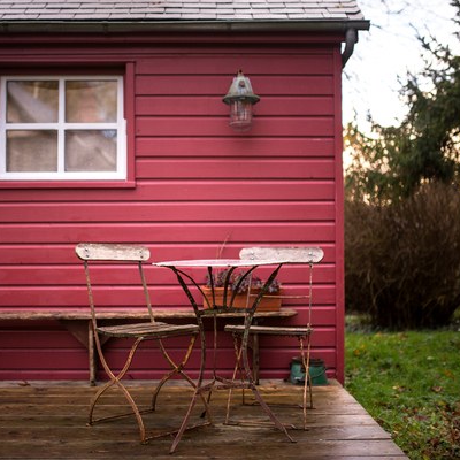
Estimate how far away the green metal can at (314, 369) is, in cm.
491.2
